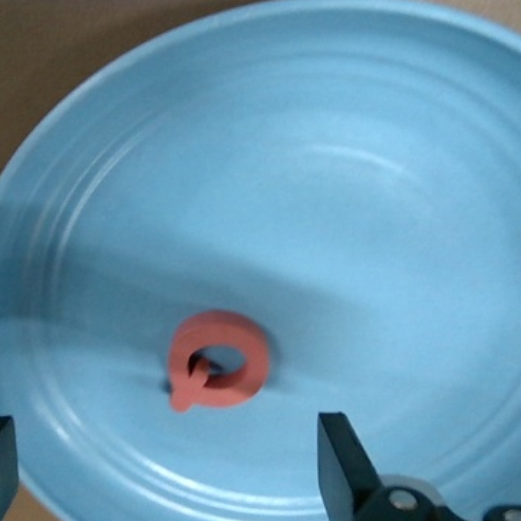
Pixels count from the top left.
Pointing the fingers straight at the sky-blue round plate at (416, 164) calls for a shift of 71 millimetres right and 77 millimetres up.
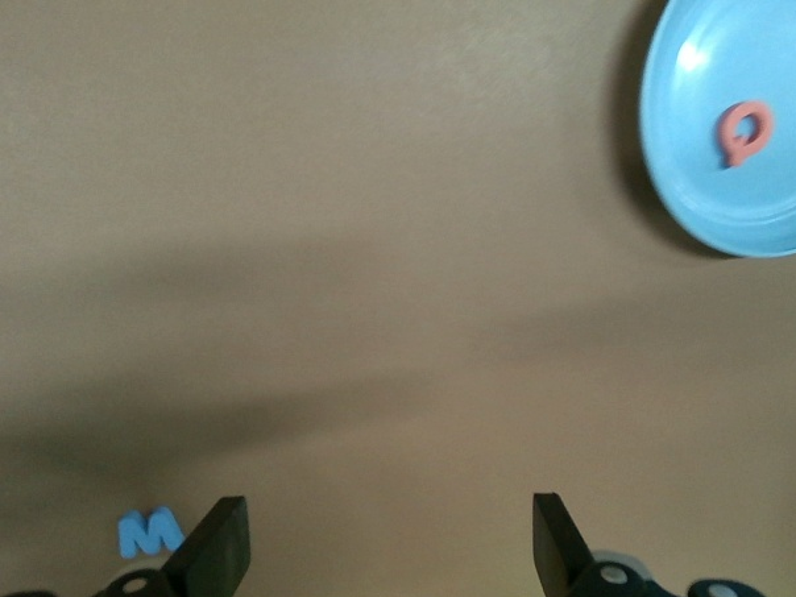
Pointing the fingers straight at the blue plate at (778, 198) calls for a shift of 244 millimetres right and 118 millimetres up.
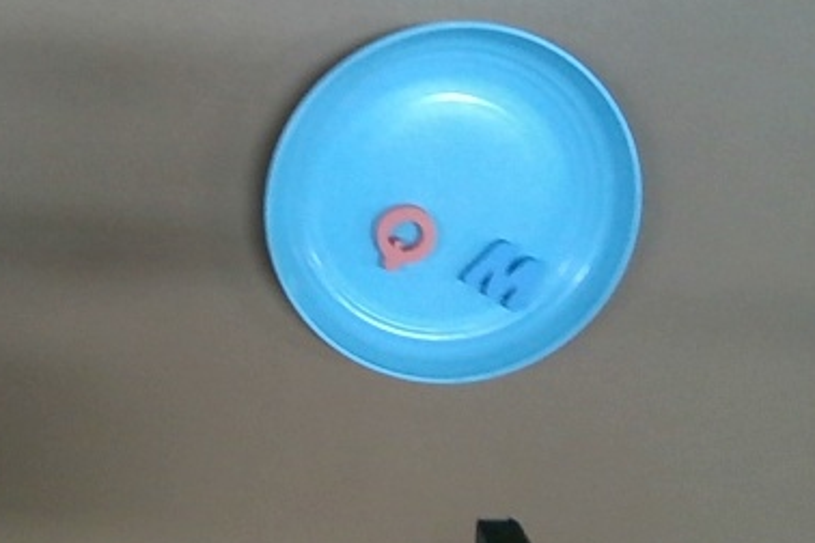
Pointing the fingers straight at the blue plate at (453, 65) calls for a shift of 101 millimetres right and 113 millimetres up.
